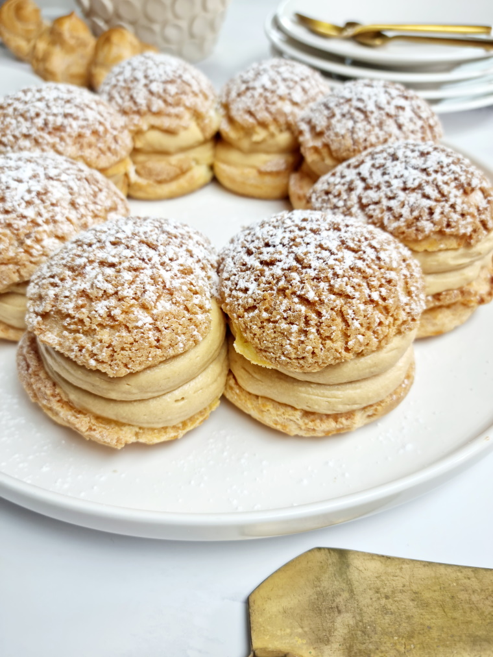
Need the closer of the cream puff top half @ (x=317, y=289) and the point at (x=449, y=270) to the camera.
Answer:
the cream puff top half @ (x=317, y=289)
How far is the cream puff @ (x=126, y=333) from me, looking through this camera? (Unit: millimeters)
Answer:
235 mm
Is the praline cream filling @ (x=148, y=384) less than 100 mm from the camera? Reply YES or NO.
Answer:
NO
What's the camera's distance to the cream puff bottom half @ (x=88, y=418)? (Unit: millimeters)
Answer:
250 mm
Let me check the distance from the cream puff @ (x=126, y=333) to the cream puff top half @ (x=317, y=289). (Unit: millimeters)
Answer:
58 mm
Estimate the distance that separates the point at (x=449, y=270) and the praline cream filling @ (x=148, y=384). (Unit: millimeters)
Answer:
116 mm
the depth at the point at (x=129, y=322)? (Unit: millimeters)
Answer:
236 mm
